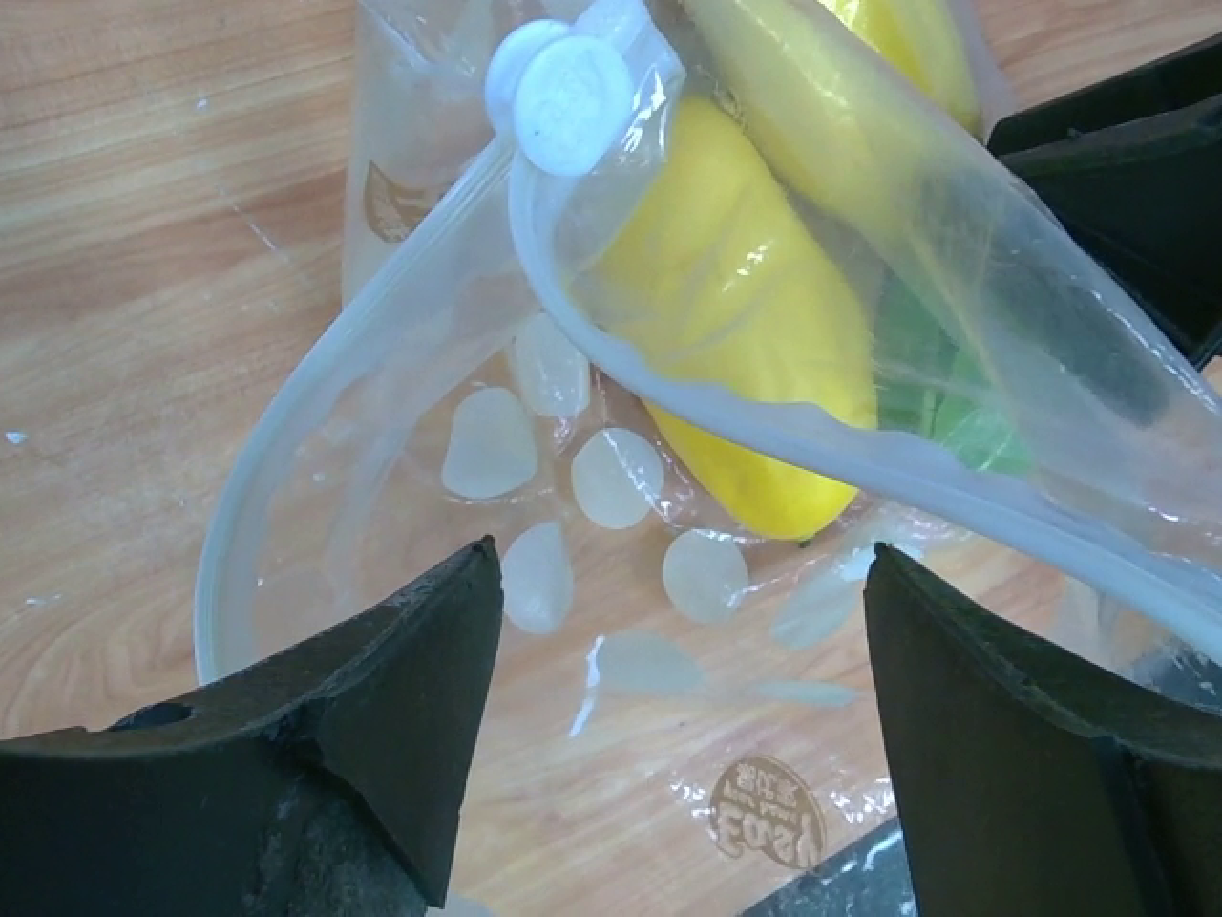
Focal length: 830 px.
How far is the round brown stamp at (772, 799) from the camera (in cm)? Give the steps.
Actual span ≈ 3.4 cm
Edge pixels: (762, 853), (780, 763)
Span in the image = √((780 - 762)² + (853 - 763)²) = 92 px
Depth = focal length × actual span / span in the image = 830 × 3.4 / 92 = 30.7 cm
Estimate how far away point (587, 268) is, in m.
0.199
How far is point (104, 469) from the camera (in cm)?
19.8
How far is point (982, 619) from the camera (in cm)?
10.9
